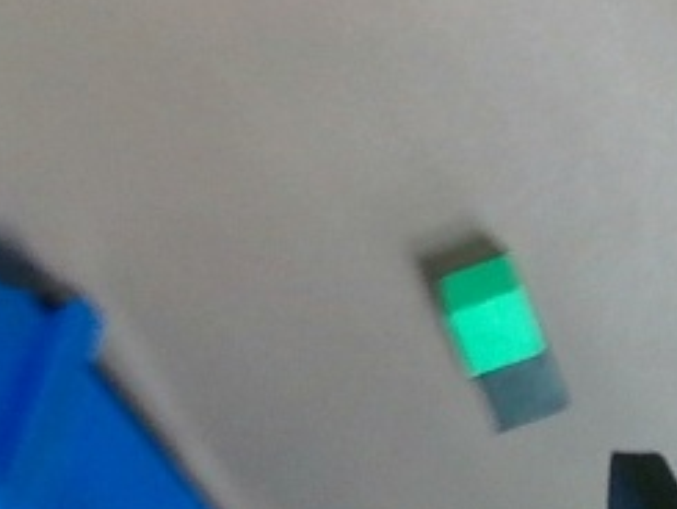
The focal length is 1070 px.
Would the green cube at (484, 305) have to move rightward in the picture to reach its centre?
no
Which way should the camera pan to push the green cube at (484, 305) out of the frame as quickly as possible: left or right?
left
